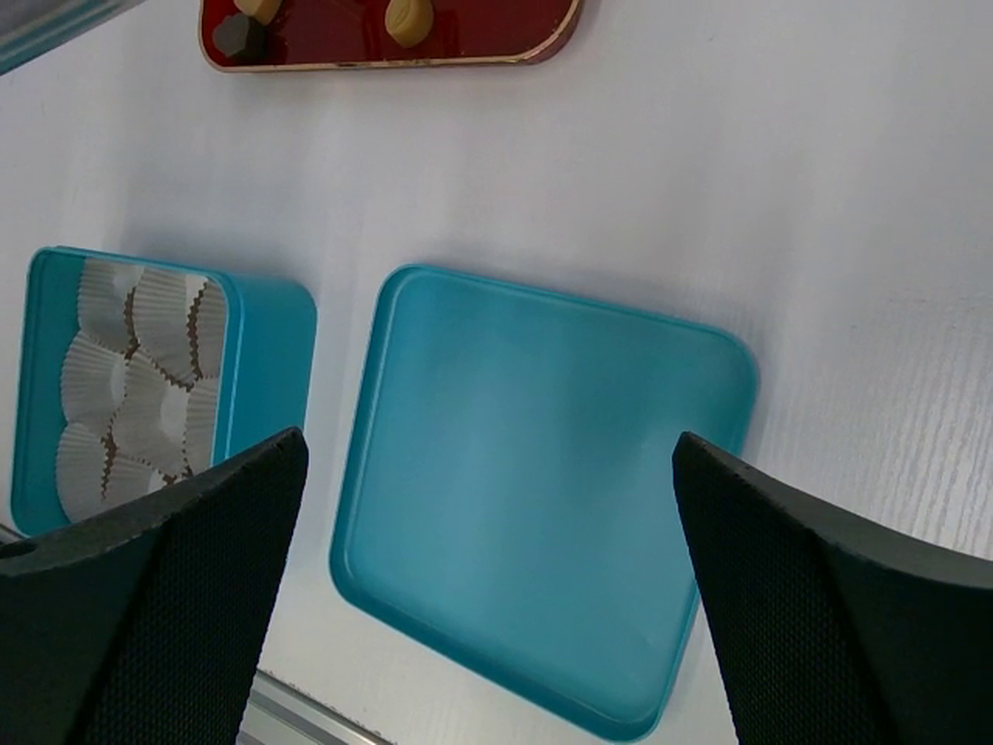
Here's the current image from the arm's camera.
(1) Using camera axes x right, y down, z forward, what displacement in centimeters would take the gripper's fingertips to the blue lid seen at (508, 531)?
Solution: 0.7, 5.9, 14.4
